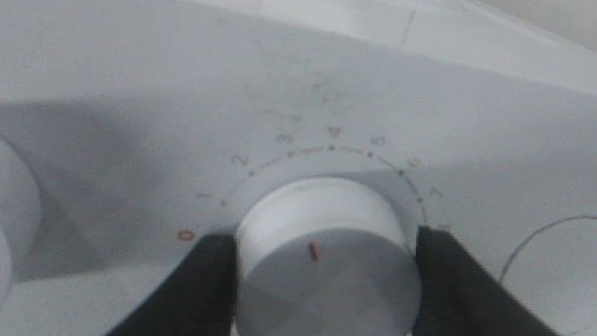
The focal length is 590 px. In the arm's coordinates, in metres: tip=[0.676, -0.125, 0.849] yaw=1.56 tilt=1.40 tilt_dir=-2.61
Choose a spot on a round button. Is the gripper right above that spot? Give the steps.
Round button: pixel (569, 277)
Spot straight below the gripper: (321, 282)
Gap right in the picture ≈ 0.000 m
Gap up in the picture ≈ 0.010 m
Picture right, in the arm's axes = (cos(yaw), sin(yaw)) = (cos(1.56), sin(1.56)) = (0.011, 1.000)
Picture up, in the arm's axes = (-sin(yaw), cos(yaw)) = (-1.000, 0.011)
Move = gap right × picture right + gap up × picture up = 0.000 × (0.011, 1.000) + 0.010 × (-1.000, 0.011) = (-0.010, 0.000) m
New position = tip + move = (0.676, -0.125) + (-0.010, 0.000) = (0.666, -0.125) m
Length of the move = √((-0.010)² + 0.000²) = 0.010 m
Lined up (within 0.02 m)? 0.010 < 0.02, so yes
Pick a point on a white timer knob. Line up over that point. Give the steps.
White timer knob: pixel (323, 282)
Spot straight below the gripper: (321, 282)
Gap right in the picture ≈ 0.012 m
Gap up in the picture ≈ -0.005 m
Picture right, in the arm's axes = (cos(yaw), sin(yaw)) = (cos(1.56), sin(1.56)) = (0.011, 1.000)
Picture up, in the arm's axes = (-sin(yaw), cos(yaw)) = (-1.000, 0.011)
Move = gap right × picture right + gap up × picture up = 0.012 × (0.011, 1.000) + (-0.005) × (-1.000, 0.011) = (0.005, 0.012) m
New position = tip + move = (0.676, -0.125) + (0.005, 0.012) = (0.681, -0.113) m
Length of the move = √(0.005² + 0.012²) = 0.013 m
Lined up before the move (within 0.02 m)? 0.013 < 0.02, so yes
